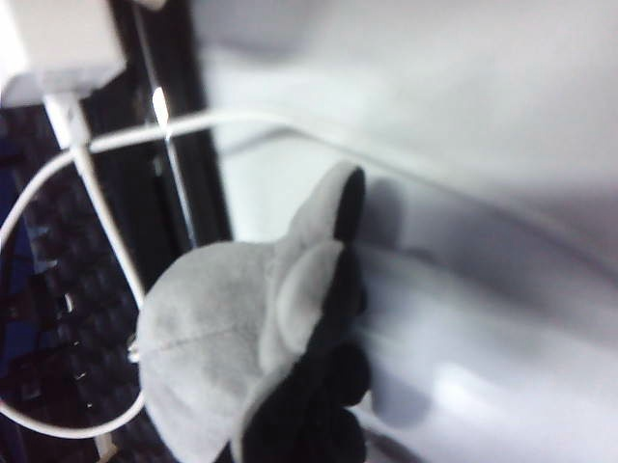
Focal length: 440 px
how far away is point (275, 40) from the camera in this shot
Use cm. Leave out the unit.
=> 14
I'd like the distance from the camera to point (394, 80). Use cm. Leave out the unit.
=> 11
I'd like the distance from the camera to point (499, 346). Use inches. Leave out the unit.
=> 4
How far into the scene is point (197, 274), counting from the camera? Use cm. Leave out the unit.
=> 11
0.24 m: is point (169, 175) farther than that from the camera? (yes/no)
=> No
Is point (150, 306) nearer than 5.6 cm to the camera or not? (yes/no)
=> No
